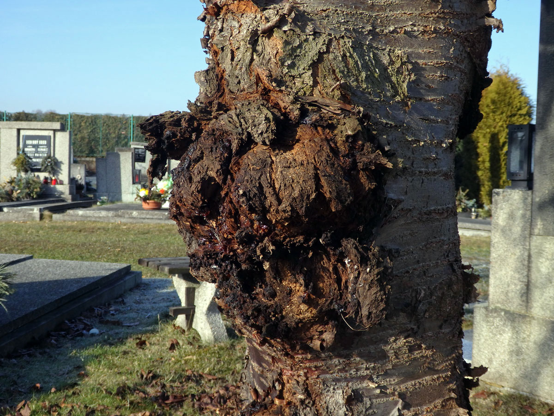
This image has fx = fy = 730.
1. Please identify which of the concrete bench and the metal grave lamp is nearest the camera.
the metal grave lamp
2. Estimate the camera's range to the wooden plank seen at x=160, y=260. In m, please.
3.80 m
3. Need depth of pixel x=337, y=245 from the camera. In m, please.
1.88 m
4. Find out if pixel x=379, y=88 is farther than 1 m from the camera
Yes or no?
yes
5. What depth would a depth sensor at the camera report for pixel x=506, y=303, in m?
3.09 m
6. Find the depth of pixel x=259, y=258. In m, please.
1.88 m
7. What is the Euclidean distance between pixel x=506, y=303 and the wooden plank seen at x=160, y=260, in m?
1.74 m
